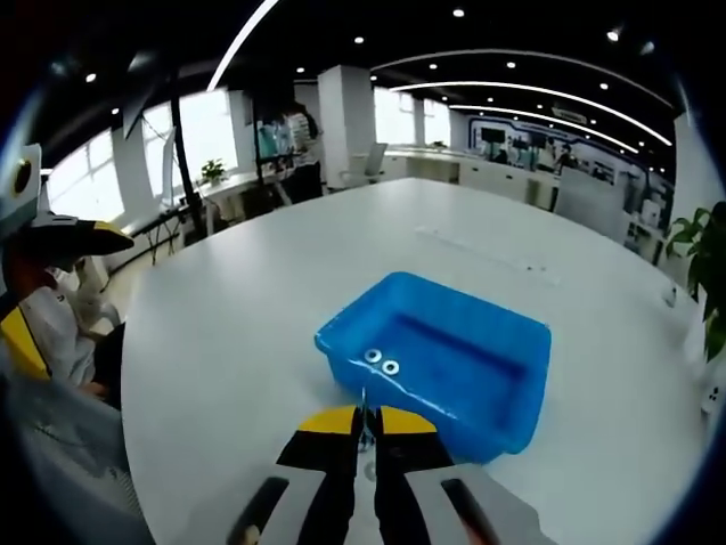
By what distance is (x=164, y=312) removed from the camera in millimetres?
290

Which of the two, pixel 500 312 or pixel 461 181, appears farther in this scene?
pixel 461 181

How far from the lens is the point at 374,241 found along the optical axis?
0.448 meters

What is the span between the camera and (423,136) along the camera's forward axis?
4.959 meters

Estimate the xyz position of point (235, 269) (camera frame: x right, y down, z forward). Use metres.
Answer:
(-0.228, -0.008, 0.389)

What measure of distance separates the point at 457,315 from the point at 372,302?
83 mm

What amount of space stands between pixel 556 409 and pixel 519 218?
0.582 meters

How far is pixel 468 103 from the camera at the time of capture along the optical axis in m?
4.526

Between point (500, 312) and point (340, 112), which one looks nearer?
point (500, 312)

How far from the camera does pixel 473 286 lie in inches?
12.08

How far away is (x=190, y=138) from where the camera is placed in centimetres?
262.0

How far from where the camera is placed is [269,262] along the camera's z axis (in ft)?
1.308

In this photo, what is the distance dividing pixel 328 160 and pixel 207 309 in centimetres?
393.4

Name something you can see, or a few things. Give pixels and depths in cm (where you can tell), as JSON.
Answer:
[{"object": "container", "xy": [499, 415], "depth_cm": 14.8}, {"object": "tweezers", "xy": [363, 407]}]

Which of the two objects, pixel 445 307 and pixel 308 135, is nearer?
pixel 445 307

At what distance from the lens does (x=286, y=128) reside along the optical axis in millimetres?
1625

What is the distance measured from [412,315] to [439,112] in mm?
6421

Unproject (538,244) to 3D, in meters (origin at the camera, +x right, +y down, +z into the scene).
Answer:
(0.384, -0.069, 0.426)
